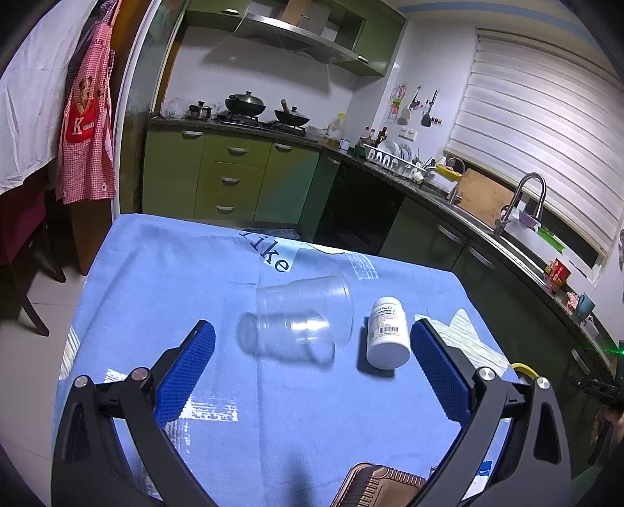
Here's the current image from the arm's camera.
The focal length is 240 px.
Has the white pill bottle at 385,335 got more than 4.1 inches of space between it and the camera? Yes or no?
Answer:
Yes
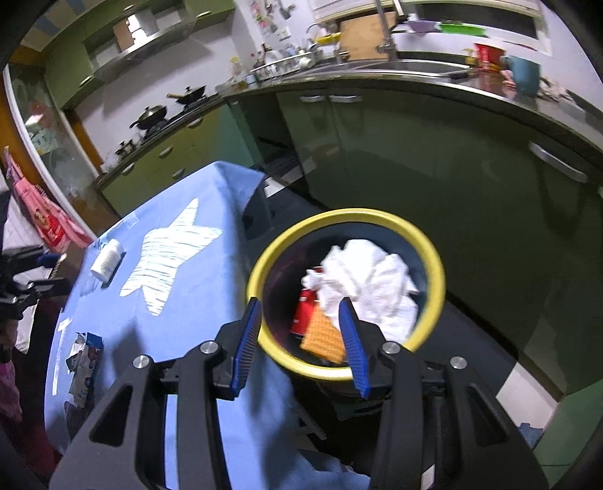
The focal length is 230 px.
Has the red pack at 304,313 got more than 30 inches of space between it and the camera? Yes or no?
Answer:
No
